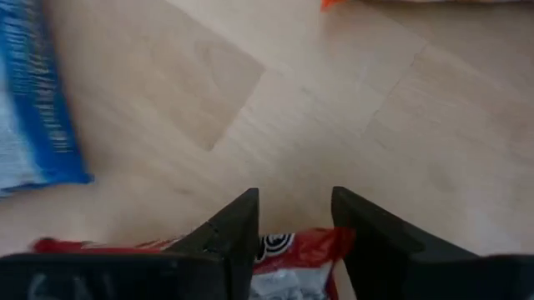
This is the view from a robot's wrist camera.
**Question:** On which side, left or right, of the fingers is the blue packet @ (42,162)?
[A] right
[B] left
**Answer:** [B]

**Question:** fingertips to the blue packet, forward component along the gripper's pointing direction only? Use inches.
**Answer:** 0.6in

